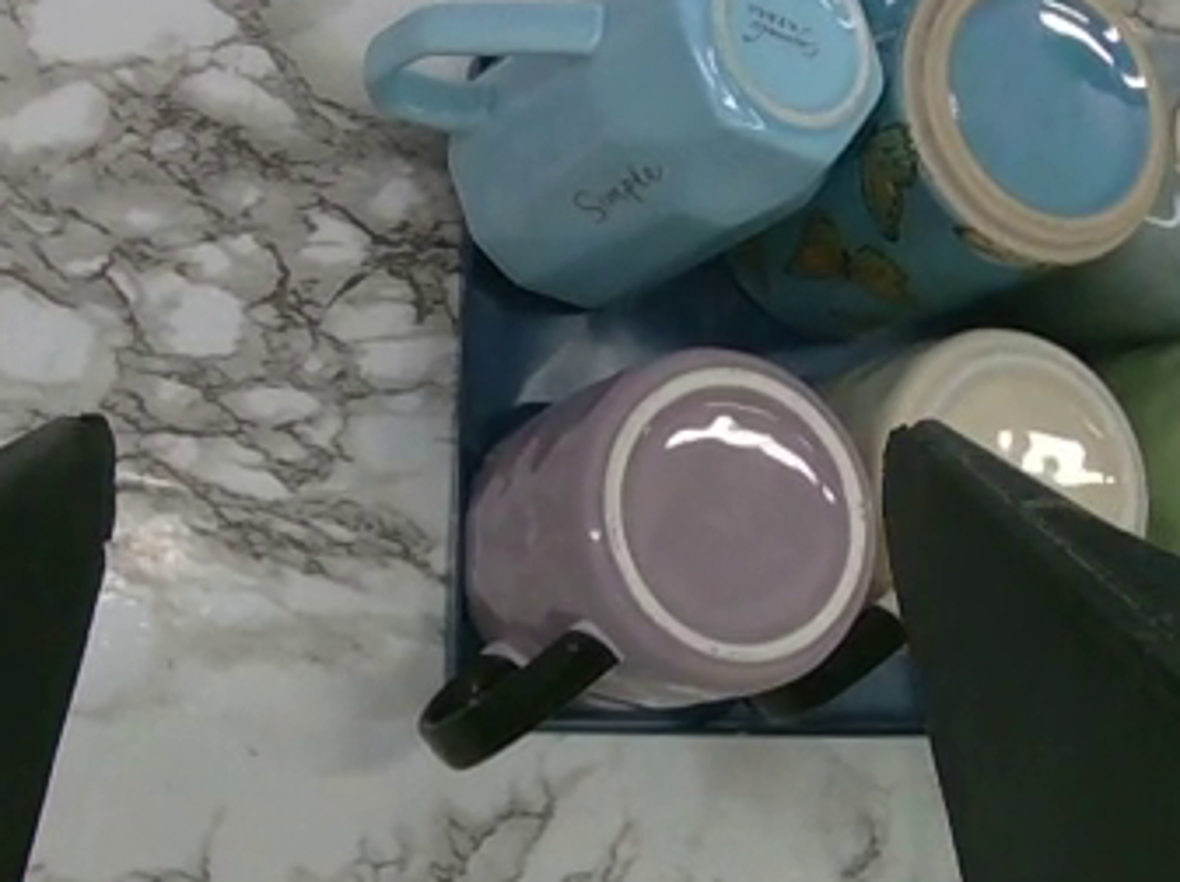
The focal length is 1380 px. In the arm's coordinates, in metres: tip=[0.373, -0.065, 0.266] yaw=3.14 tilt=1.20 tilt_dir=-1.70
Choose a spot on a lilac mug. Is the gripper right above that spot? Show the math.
Lilac mug: pixel (670, 533)
Going straight down, the gripper lands at: (260, 612)
Gap right in the picture ≈ 0.084 m
Gap up in the picture ≈ 0.013 m
Picture right, in the arm's axes = (cos(yaw), sin(yaw)) = (cos(3.14), sin(3.14)) = (-1.000, 0.002)
Picture up, in the arm's axes = (-sin(yaw), cos(yaw)) = (-0.002, -1.000)
Move = gap right * picture right + gap up * picture up = 0.084 * (-1.000, 0.002) + 0.013 * (-0.002, -1.000) = (-0.084, -0.013) m
Goal = tip + move = (0.373, -0.065) + (-0.084, -0.013) = (0.289, -0.078) m
Length of the move = sqrt((-0.084)^2 + (-0.013)^2) = 0.085 m
Lined up (within 0.02 m)? 0.085 >= 0.02, so no
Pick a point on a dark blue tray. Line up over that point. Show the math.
Dark blue tray: pixel (530, 351)
Going straight down, the gripper lands at: (260, 612)
Gap right in the picture ≈ 0.075 m
Gap up in the picture ≈ 0.077 m
Picture right, in the arm's axes = (cos(yaw), sin(yaw)) = (cos(3.14), sin(3.14)) = (-1.000, 0.002)
Picture up, in the arm's axes = (-sin(yaw), cos(yaw)) = (-0.002, -1.000)
Move = gap right * picture right + gap up * picture up = 0.075 * (-1.000, 0.002) + 0.077 * (-0.002, -1.000) = (-0.075, -0.077) m
Goal = tip + move = (0.373, -0.065) + (-0.075, -0.077) = (0.298, -0.142) m
Length of the move = sqrt((-0.075)^2 + (-0.077)^2) = 0.107 m
Lined up to begin with (within 0.02 m)? 0.107 >= 0.02, so no
